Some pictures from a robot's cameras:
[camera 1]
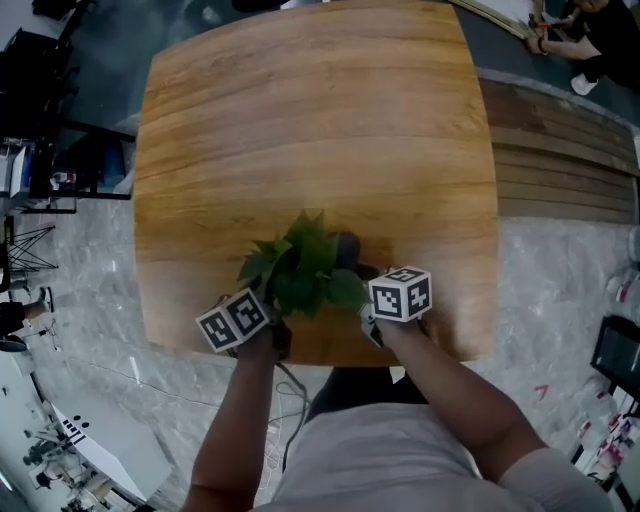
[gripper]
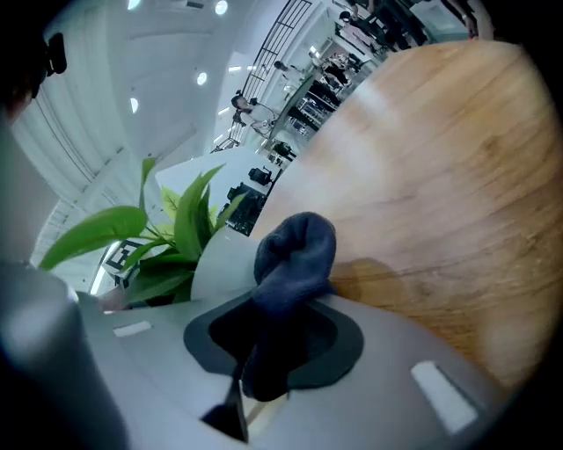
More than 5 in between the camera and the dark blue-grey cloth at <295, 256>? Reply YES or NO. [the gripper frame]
NO
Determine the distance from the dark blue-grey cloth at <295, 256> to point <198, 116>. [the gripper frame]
Looks like 360.9 in.
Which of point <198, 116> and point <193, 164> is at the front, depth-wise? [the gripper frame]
Point <193, 164>.
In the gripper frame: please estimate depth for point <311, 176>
Its depth is about 14.2 in.
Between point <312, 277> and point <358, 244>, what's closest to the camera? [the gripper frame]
The nearer one is point <312, 277>.
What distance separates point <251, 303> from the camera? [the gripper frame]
The depth is 3.2 in.
